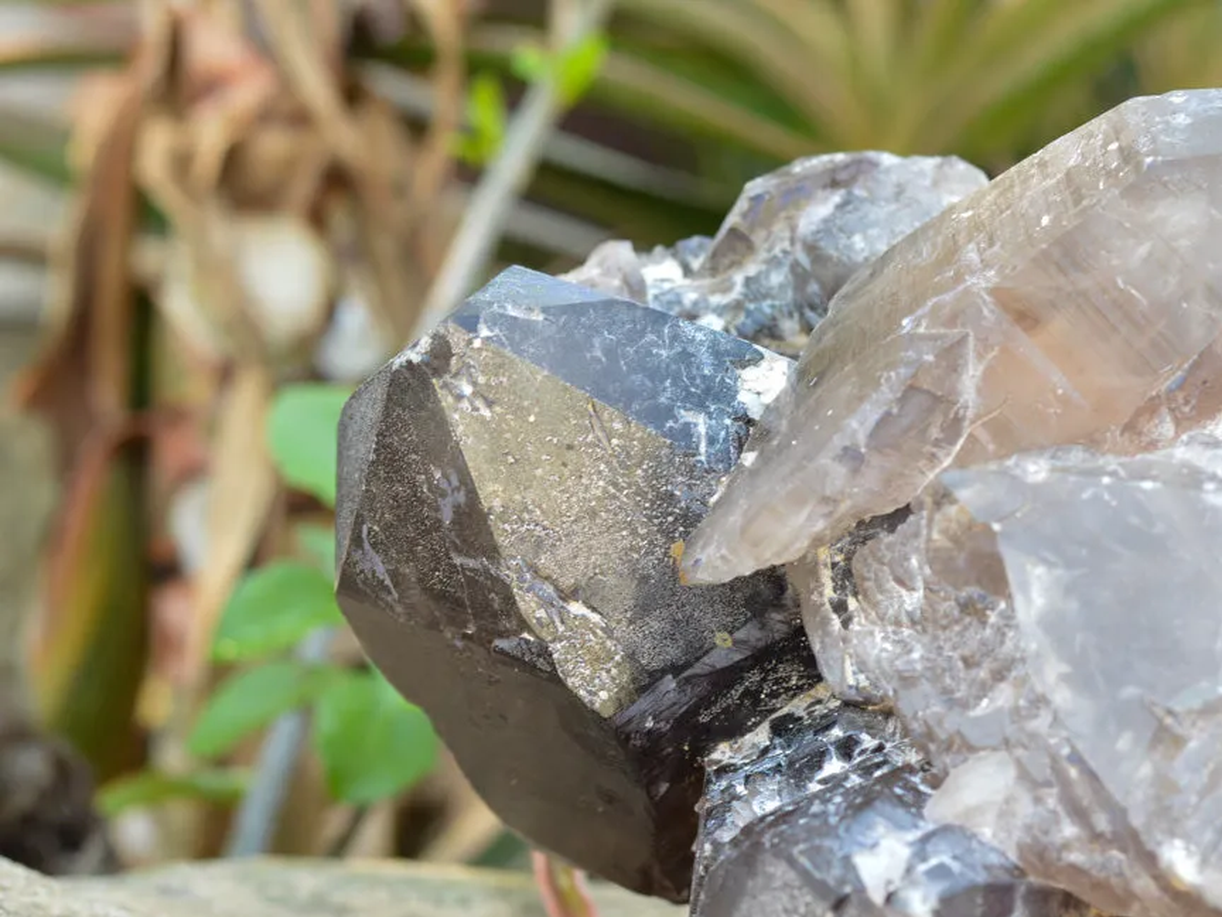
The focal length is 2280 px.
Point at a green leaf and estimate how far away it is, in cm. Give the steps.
Pixel: (171, 788)
Edges: (96, 798), (251, 777)
Span in pixels = √((251 - 96)² + (798 - 777)²) = 156 px
Actual span ≈ 2.3 cm
Distance = focal length × actual span / span in pixels = 2280 × 2.3 / 156 = 33.6 cm
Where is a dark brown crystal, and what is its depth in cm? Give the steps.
Pixel: (565, 563)
Edges: (502, 278), (635, 889)
Span in pixels = √((635 - 502)² + (889 - 278)²) = 625 px
Actual span ≈ 5.4 cm
Distance = focal length × actual span / span in pixels = 2280 × 5.4 / 625 = 19.7 cm
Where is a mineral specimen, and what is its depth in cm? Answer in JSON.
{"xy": [1065, 313], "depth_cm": 18.6}
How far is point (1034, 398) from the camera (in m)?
0.187
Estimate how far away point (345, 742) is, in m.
0.282
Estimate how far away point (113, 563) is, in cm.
40.6
